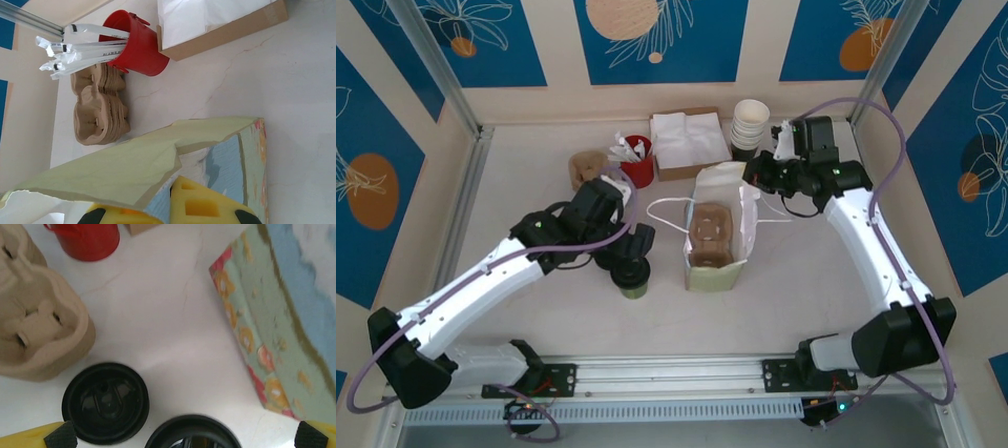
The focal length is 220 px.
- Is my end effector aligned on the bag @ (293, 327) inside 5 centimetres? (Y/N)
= N
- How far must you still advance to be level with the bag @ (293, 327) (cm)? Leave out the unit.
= 11.0
